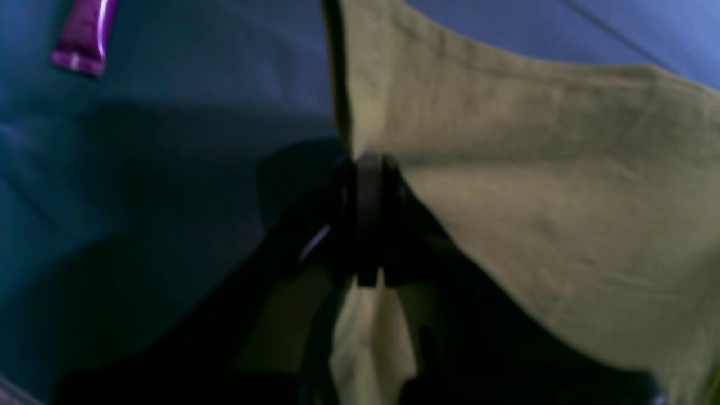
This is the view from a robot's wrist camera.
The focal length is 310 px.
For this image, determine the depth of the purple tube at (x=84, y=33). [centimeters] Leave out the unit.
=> 13.7
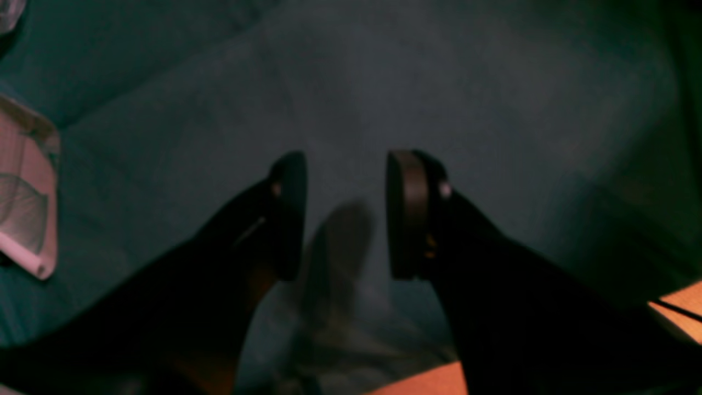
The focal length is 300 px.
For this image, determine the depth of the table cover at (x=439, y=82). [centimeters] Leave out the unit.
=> 12.2
